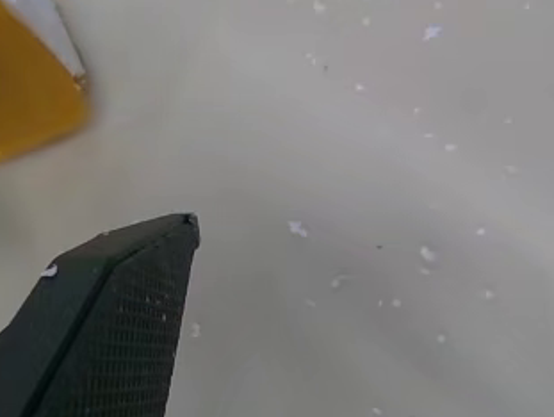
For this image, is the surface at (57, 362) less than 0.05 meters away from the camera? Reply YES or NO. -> NO
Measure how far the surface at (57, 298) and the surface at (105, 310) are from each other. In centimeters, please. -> around 0.5 centimeters
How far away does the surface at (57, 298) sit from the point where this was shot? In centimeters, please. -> around 7.5 centimeters
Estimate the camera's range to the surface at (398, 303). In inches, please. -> around 7.4 inches
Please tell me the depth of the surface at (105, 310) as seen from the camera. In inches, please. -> around 3.0 inches
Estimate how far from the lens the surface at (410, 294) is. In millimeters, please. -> around 188 millimeters
